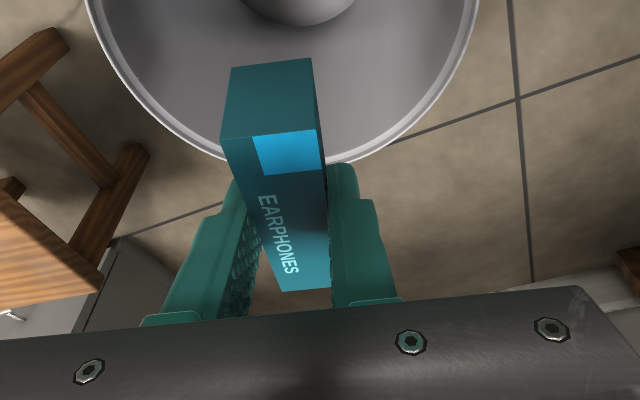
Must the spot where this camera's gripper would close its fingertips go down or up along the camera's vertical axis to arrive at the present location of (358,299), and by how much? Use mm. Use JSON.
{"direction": "down", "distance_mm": 25}

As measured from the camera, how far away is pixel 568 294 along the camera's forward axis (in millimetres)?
62

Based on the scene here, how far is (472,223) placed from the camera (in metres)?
0.78

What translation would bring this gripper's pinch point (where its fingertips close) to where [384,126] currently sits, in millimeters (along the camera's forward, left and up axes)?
(160, -62, 56)

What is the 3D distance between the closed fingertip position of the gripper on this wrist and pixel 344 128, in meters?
0.20

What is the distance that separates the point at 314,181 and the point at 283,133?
21mm

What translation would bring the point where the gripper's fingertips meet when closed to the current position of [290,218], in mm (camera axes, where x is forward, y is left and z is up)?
(-25, 0, -10)

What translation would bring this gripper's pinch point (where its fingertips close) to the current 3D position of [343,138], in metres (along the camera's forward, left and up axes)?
(0.181, -0.030, 0.050)

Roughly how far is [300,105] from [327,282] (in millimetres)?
86

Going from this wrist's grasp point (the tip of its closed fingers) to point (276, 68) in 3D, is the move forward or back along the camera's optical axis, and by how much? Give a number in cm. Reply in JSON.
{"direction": "back", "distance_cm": 3.4}

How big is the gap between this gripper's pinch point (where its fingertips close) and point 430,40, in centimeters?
20.7

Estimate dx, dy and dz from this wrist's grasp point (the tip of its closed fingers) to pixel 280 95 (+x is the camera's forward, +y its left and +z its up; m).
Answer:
(-0.043, 0.002, 0.026)

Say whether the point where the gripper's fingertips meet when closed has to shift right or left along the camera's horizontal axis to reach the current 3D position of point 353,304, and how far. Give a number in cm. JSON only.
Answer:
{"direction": "right", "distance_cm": 1.7}

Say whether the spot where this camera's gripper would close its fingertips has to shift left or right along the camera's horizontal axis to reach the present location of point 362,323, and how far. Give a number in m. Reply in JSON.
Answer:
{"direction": "right", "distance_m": 0.016}

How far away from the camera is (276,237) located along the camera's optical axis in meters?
0.14

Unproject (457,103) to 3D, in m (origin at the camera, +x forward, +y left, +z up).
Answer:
(0.587, -0.210, 0.148)

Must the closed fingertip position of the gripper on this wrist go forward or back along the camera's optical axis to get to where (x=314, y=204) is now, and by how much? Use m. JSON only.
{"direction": "back", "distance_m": 0.030}

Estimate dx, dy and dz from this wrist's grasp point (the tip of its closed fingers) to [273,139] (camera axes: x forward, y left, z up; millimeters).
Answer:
(-52, 3, 12)

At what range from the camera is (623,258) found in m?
0.84

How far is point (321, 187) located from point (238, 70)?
0.04m
